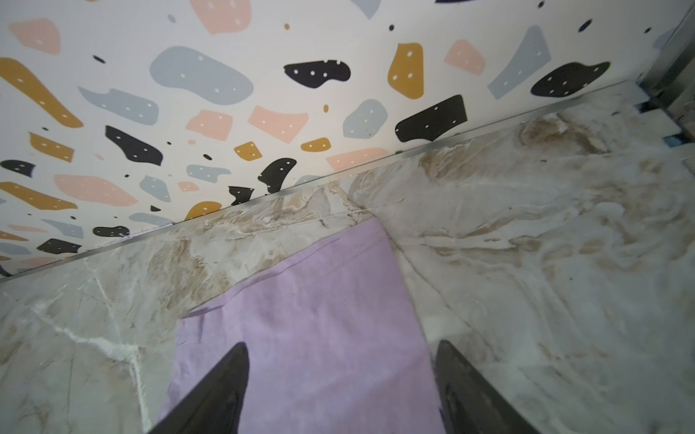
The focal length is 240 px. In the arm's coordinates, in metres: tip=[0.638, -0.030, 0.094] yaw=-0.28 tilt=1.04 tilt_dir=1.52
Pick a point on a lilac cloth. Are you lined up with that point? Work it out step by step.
Lilac cloth: at (322, 315)
Going straight down, the gripper lands at: (377, 358)
Error right in the image ~ -0.038 m
Error up in the image ~ 0.026 m
Image right, in the arm's axes = (cos(yaw), sin(yaw)) = (cos(-0.28), sin(-0.28)) = (0.961, -0.276)
Image up, in the arm's axes = (-sin(yaw), cos(yaw)) = (0.276, 0.961)
Move = error right * image right + error up * image up = -0.038 * (0.961, -0.276) + 0.026 * (0.276, 0.961) = (-0.029, 0.035) m
New position = tip + move = (0.638, -0.030) + (-0.029, 0.035) = (0.609, 0.005) m
Length of the move = sqrt((-0.029)**2 + 0.035**2) = 0.045 m
Lined up (within 0.02 m)? 0.045 >= 0.02, so no
